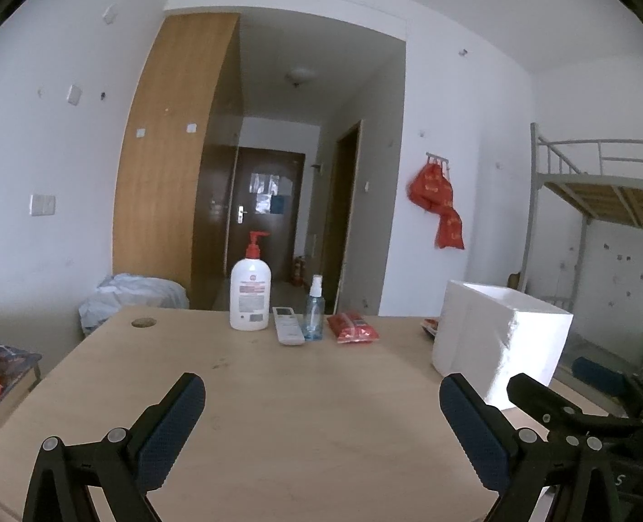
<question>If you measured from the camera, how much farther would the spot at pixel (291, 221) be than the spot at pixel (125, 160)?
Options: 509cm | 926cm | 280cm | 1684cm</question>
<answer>280cm</answer>
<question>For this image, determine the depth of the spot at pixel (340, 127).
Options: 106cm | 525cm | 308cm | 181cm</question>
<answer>308cm</answer>
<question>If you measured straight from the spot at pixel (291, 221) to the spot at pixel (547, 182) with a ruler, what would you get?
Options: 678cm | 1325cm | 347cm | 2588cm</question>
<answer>347cm</answer>
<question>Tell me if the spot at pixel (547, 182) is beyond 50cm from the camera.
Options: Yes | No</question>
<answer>Yes</answer>
